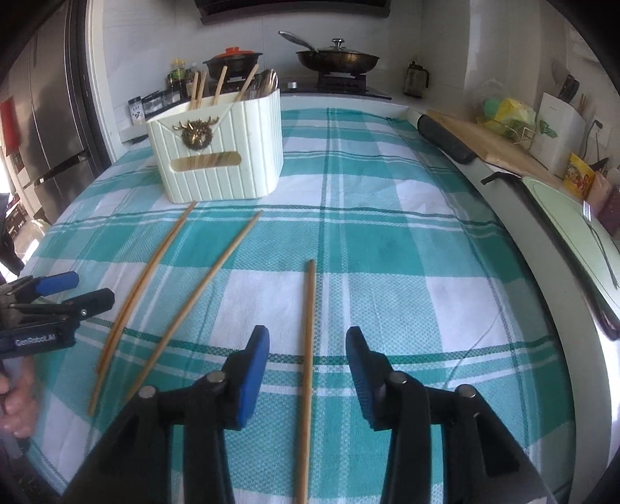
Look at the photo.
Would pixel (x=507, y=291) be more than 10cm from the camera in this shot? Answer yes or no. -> yes
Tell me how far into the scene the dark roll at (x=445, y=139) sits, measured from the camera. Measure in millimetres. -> 365mm
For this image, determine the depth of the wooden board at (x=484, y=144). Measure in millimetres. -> 286mm
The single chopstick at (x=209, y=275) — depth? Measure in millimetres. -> 200mm
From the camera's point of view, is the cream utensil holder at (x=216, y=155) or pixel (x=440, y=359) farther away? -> the cream utensil holder at (x=216, y=155)
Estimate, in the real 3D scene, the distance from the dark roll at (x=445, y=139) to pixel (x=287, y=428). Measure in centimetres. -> 52.0cm
